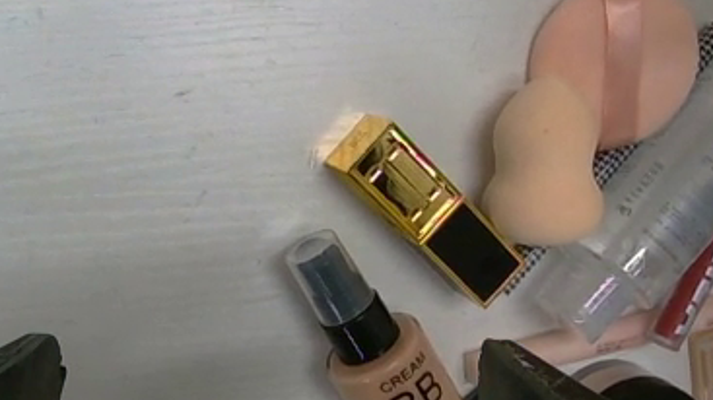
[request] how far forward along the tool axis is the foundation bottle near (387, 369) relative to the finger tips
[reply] 5.3 cm
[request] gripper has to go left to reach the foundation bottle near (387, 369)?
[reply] nope
